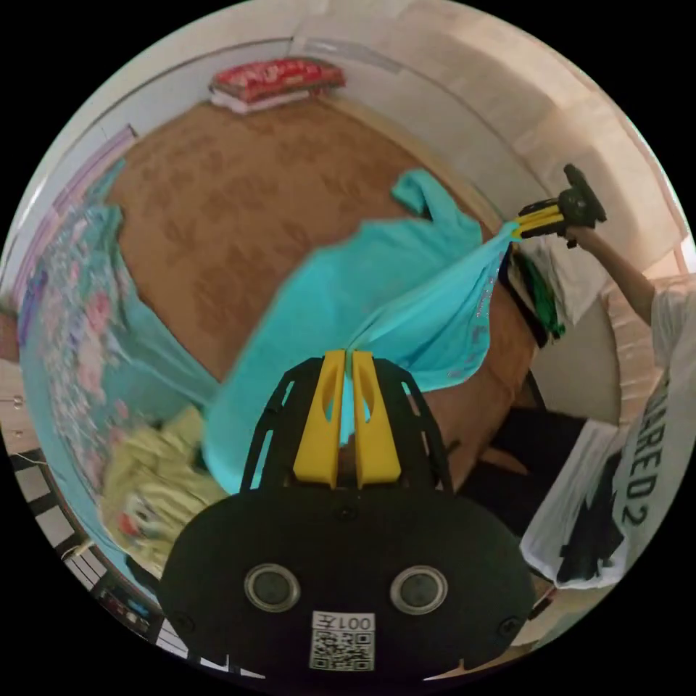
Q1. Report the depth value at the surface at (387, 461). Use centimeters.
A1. 6.5 cm.

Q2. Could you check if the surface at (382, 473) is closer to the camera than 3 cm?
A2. Nope.

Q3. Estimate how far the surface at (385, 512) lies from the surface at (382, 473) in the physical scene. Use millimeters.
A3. 17 mm.

